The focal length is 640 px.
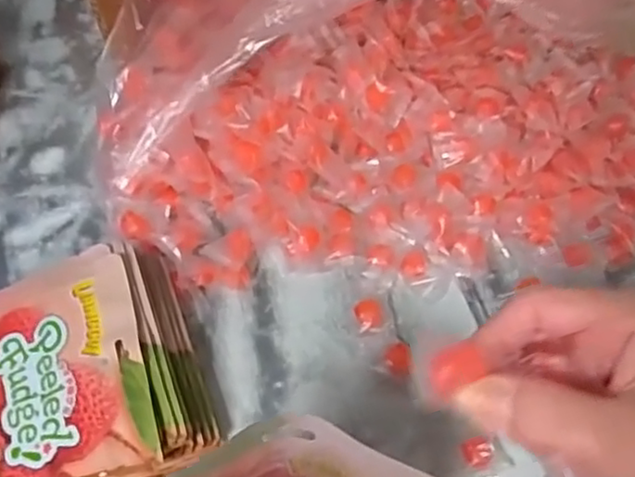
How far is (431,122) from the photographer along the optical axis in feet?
1.803

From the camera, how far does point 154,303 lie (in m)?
0.453

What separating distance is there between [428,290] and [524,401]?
0.290 m

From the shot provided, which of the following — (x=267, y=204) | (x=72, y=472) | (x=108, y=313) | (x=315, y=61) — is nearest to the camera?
(x=72, y=472)

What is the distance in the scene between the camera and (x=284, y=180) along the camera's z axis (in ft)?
1.737

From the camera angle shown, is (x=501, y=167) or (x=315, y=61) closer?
(x=501, y=167)

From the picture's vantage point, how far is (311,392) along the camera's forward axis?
46.7cm

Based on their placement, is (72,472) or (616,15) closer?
(72,472)

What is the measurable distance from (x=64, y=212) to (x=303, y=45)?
0.822ft

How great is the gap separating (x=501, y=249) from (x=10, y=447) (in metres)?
0.386

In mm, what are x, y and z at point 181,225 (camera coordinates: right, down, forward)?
(-108, -9, 510)

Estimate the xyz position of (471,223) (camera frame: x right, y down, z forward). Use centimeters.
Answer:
(12.0, -1.1, 50.7)

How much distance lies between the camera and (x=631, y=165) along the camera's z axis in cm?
53.1

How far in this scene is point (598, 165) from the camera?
0.531 metres

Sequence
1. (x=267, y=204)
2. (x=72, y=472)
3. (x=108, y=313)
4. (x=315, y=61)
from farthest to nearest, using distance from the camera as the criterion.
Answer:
(x=315, y=61) > (x=267, y=204) > (x=108, y=313) > (x=72, y=472)

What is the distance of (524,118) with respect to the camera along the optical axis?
21.41 inches

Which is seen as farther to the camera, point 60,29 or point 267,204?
point 60,29

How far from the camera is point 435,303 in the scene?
0.509m

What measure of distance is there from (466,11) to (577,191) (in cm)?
20.9

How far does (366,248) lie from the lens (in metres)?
0.522

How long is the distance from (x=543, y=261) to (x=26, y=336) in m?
0.398

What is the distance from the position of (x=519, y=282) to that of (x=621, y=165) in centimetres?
12.9

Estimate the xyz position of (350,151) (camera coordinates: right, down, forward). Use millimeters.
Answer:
(28, -73, 558)
